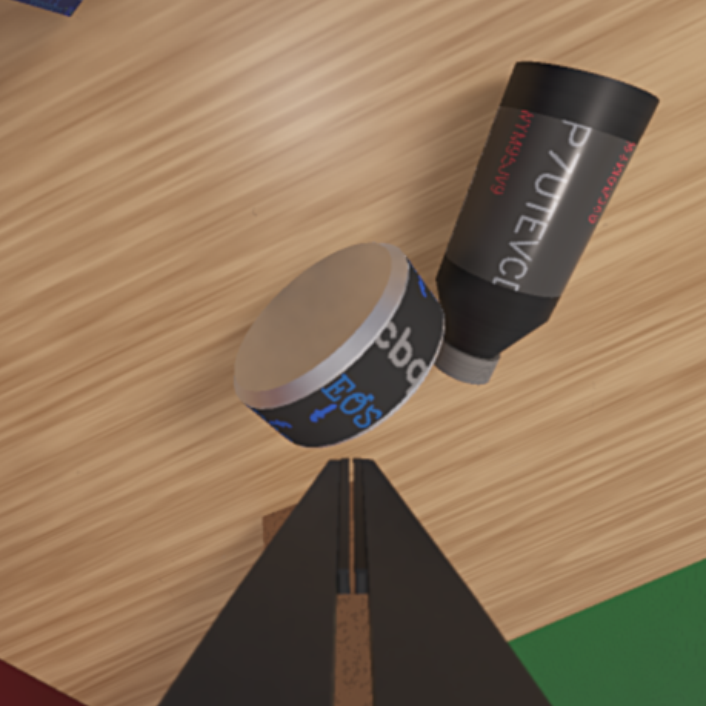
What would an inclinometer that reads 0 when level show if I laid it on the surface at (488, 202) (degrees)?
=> 69
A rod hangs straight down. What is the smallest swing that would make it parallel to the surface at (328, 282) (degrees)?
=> 0
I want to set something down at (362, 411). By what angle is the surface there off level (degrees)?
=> 1
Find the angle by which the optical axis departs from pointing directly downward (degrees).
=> 32
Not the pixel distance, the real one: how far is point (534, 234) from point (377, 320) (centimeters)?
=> 7
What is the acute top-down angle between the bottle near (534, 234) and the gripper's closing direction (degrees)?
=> 74
